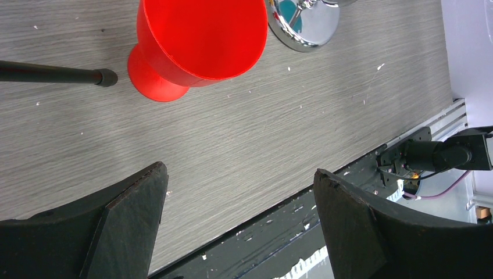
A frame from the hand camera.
**Question:** Estimate the left/right move needed to align the gripper with the red cup. Tell me briefly.
**Answer:** Best guess: 3.5 cm left.

**Question:** In the approach direction, what's the distance between the fingertips and the red cup? Tell me briefly.
**Answer:** Roughly 12.8 cm ahead of the tips.

